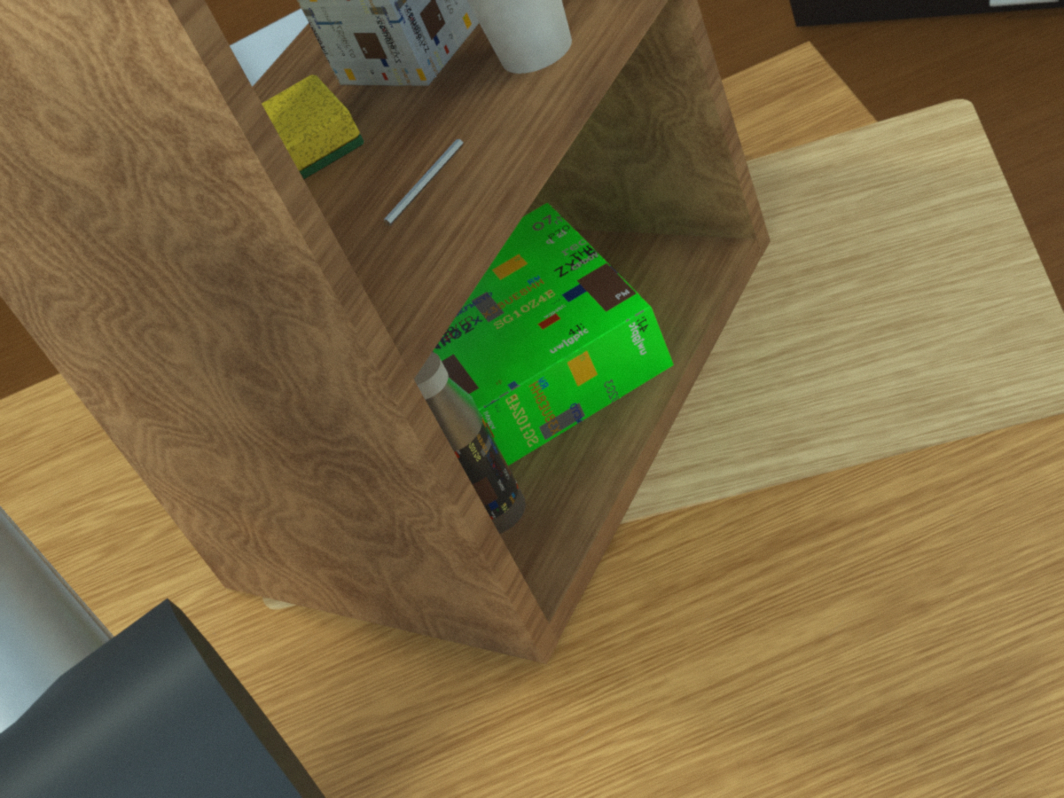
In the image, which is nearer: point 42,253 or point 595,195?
point 42,253

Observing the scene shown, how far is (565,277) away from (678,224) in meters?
0.126

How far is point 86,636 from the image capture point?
45.3 cm

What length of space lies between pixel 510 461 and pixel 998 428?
0.324 m

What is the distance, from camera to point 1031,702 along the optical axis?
807mm

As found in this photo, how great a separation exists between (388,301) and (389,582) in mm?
215

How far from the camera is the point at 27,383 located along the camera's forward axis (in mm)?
2795

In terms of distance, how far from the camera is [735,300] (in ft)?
3.632

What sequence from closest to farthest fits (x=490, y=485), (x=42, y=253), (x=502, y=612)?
(x=42, y=253), (x=502, y=612), (x=490, y=485)

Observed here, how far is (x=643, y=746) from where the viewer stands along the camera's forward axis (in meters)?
0.871

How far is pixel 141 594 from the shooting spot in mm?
1111

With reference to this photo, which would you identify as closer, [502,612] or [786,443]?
[502,612]

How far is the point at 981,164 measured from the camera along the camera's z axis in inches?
44.30

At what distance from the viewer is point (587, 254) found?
3.563 feet

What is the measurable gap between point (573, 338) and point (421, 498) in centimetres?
22.2

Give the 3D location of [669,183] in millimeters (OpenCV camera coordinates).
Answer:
(103, -161, 1123)

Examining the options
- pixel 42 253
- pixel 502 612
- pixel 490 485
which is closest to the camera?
pixel 42 253

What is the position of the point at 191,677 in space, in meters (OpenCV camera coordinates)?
(-0.089, 0.073, 0.395)

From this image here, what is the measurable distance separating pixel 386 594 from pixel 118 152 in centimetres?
35.8

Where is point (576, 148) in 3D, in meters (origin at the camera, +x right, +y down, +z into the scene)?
(0.034, -0.190, 1.141)

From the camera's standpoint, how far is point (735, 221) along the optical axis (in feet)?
3.681

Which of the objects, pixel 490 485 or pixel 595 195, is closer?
pixel 490 485

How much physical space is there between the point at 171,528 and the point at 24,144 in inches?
17.96
